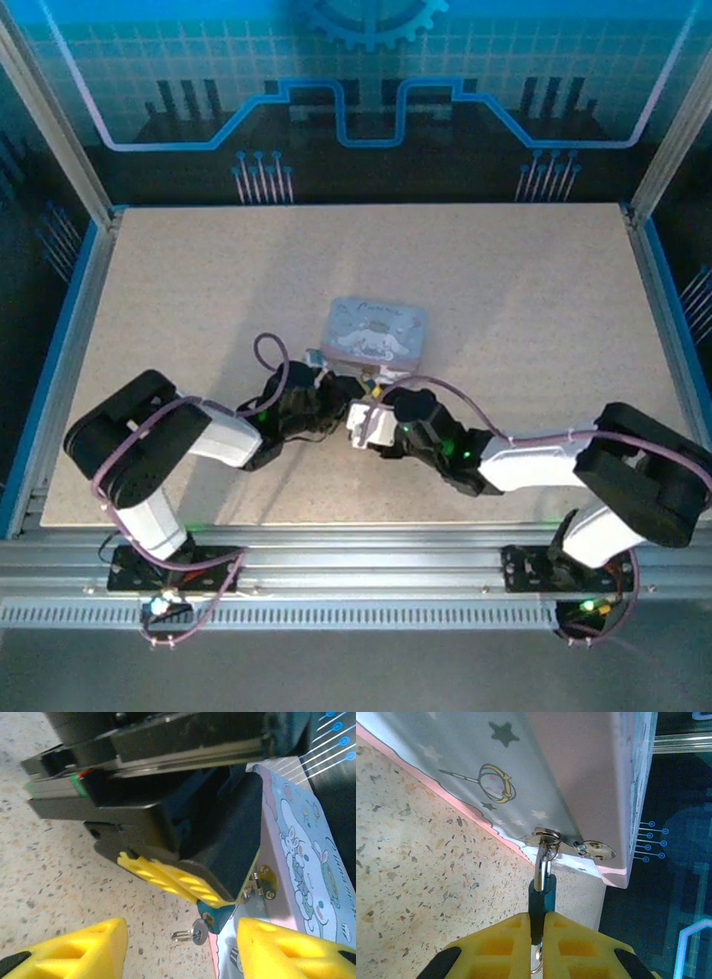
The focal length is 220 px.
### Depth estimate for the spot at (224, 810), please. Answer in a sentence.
The camera is 7.7 centimeters from the spot at (224, 810).

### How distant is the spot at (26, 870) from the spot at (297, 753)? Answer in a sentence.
That's roughly 13.3 centimeters.

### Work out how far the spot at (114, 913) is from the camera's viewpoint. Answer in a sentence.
The camera is 13.8 centimeters from the spot at (114, 913).

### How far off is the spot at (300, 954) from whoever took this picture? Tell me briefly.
Close to 7.1 centimeters.

